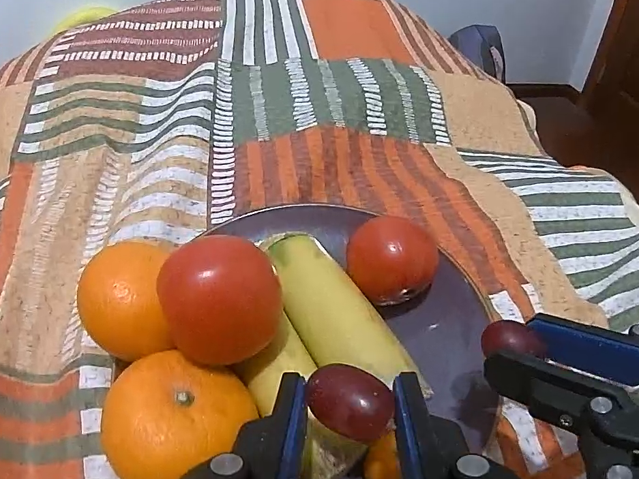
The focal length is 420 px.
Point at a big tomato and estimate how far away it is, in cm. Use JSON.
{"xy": [220, 296], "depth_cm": 14.0}
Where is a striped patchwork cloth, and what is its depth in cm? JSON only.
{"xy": [164, 121], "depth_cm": 31.6}
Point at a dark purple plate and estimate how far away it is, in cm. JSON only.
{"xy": [440, 327], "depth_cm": 21.4}
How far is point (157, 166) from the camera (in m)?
0.27
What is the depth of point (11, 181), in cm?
25.3
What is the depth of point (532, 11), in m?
1.40
